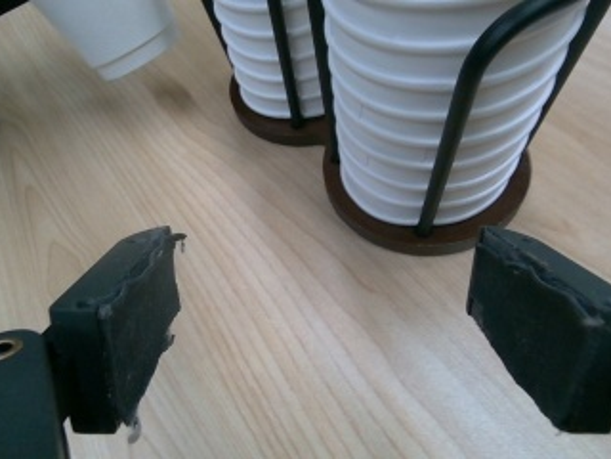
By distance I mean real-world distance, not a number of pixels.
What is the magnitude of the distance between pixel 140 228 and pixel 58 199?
7.1cm

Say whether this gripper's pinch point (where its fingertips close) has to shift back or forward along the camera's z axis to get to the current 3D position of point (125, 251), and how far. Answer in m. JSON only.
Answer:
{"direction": "back", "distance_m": 0.030}

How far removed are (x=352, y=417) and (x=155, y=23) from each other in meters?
0.247

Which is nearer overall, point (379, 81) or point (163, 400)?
point (379, 81)

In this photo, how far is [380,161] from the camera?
17.6 centimetres

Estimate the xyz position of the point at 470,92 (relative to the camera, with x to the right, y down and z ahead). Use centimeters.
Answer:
(4.8, -4.0, 12.2)

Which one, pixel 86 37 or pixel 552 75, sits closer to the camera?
pixel 552 75

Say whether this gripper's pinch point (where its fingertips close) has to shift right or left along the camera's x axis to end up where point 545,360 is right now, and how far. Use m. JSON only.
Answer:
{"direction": "right", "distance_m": 0.038}

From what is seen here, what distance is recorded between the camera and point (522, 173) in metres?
0.213

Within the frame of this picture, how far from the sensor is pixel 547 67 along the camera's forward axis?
0.141m

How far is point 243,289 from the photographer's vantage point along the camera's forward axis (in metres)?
0.215

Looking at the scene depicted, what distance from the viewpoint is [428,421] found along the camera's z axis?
17.3 centimetres

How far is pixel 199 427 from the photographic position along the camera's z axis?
183 millimetres

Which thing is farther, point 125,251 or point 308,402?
point 308,402

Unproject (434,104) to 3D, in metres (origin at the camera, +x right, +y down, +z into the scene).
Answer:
(0.043, -0.042, 0.140)

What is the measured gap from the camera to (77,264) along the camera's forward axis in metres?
0.239

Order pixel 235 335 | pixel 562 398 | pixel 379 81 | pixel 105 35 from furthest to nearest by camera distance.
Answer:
pixel 105 35 → pixel 235 335 → pixel 379 81 → pixel 562 398

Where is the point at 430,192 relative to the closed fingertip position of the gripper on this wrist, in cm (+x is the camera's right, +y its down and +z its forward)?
(4.6, -2.2, 5.8)

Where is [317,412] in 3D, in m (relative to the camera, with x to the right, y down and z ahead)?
(0.005, 0.079, 0.180)

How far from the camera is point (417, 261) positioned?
21.0 cm

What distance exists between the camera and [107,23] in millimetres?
237

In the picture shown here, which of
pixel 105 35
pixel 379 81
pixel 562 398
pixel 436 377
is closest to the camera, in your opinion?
pixel 562 398

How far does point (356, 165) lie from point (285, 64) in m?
0.068

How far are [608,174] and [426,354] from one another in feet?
0.450

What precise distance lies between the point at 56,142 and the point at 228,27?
0.550 ft

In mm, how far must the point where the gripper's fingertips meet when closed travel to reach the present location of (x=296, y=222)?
120
